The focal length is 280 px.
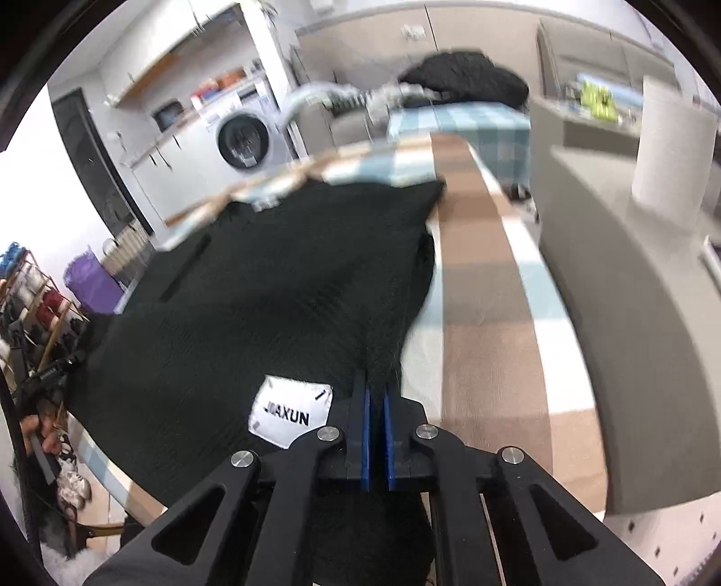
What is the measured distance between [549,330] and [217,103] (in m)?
2.56

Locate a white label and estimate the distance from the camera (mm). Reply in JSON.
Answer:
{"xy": [290, 417], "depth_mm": 153}

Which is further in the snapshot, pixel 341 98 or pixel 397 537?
pixel 341 98

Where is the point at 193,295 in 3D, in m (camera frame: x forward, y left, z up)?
(0.269, 0.205, 0.019)

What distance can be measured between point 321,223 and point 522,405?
26.7cm

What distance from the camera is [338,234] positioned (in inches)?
10.68

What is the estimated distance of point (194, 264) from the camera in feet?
1.12

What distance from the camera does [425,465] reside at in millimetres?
70

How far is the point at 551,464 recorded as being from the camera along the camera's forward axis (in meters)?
0.12

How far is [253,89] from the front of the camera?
4.629ft

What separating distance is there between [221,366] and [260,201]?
38.3 centimetres

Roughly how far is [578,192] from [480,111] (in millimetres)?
1217

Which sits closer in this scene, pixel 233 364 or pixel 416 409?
pixel 416 409

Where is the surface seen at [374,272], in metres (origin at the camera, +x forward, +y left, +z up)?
(0.208, -0.002, 0.030)

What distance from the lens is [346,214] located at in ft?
0.98

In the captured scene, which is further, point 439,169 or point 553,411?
point 439,169

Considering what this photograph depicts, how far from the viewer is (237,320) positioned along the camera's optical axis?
217 millimetres

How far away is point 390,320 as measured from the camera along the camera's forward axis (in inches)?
6.76
